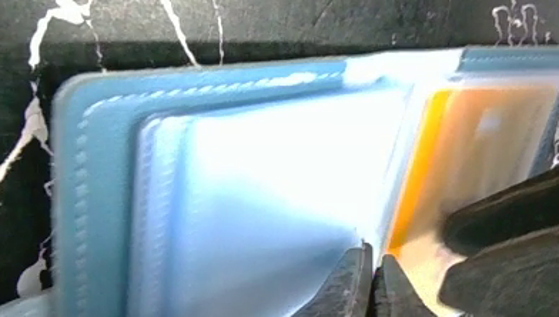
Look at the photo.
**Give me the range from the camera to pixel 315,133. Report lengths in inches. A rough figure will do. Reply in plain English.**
Seen from the camera, pixel 315,133 lies at a depth of 5 inches.

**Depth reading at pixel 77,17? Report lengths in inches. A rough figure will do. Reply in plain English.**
From the lens, pixel 77,17 is about 4 inches away.

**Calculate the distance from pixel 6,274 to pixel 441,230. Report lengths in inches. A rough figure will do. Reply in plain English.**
Pixel 441,230 lies at a distance from pixel 6,274 of about 5 inches.

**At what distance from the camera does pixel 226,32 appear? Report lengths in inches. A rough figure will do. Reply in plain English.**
The range from the camera to pixel 226,32 is 5 inches.

